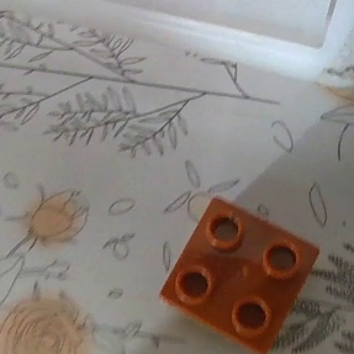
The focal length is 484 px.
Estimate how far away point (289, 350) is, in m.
0.14
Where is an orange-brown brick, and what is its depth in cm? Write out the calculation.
Location: (238, 275)
Endpoints: (185, 246), (294, 303)
Apparent size = √((294 − 185)² + (303 − 246)²) = 123 px
Physical size ≈ 3.2 cm
Distance = focal length × physical size ÷ apparent size = 484 × 3.2 ÷ 123 = 12.6 cm
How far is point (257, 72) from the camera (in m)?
0.16
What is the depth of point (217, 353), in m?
0.14
